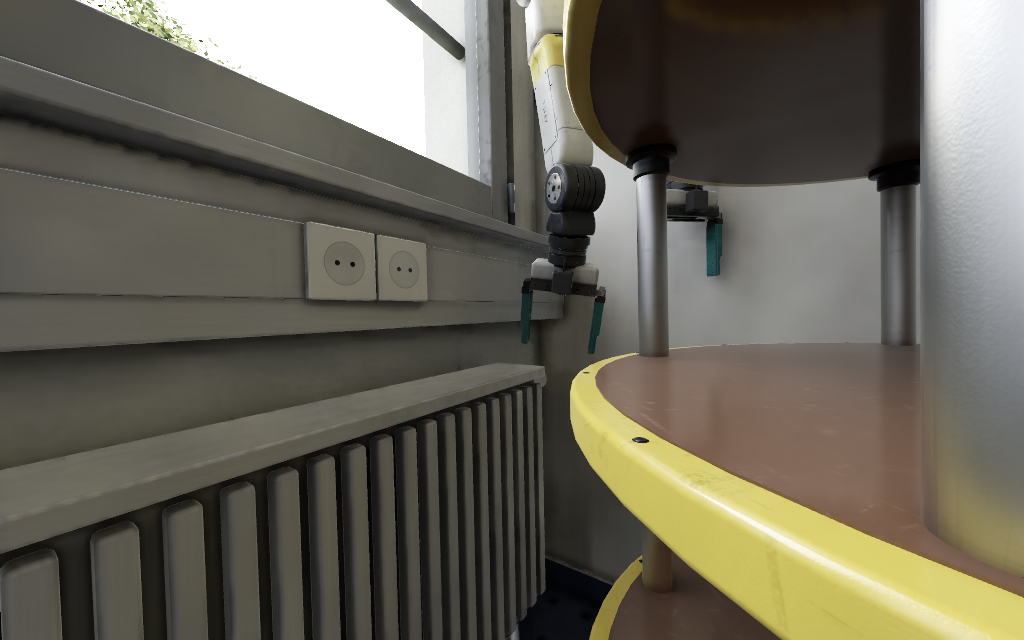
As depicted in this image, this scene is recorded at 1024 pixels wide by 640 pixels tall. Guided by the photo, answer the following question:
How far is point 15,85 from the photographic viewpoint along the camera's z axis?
0.729 feet

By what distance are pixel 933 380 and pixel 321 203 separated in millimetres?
476

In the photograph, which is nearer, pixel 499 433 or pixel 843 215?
pixel 499 433

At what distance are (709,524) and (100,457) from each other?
41.1 centimetres

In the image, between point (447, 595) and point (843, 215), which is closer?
point (447, 595)

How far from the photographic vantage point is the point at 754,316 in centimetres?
70.1

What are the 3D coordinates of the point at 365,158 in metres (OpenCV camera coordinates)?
(-0.221, -0.243, 0.550)

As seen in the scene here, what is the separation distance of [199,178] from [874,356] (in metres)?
0.62

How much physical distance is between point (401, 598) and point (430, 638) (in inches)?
3.06

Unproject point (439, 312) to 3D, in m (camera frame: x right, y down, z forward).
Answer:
(-0.112, -0.012, 0.565)

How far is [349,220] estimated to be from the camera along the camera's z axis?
1.448 feet

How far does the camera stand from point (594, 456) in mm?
155

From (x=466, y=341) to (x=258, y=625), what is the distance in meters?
0.49

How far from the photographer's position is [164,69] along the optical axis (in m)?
0.36

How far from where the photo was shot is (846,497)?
87mm

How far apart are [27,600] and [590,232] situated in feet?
2.03

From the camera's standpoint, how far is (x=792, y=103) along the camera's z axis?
275 mm

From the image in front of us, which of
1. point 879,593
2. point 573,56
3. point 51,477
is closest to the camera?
point 879,593

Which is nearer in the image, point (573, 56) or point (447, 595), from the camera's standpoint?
point (573, 56)

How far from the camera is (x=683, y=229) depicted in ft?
2.51

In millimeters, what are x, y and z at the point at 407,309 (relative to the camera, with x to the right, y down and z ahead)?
(-147, -15, 514)

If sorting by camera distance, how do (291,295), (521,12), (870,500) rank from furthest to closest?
(521,12)
(291,295)
(870,500)

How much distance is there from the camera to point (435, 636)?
45.4 cm
